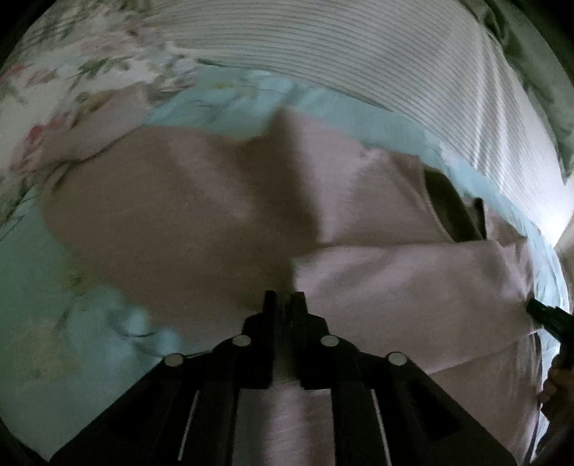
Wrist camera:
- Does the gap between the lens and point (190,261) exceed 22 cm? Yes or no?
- No
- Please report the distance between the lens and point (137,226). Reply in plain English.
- That's 13.7 cm.
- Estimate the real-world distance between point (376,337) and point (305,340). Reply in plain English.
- It's about 7.2 cm.
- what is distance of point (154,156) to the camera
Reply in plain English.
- The camera is 17.0 cm from point (154,156).
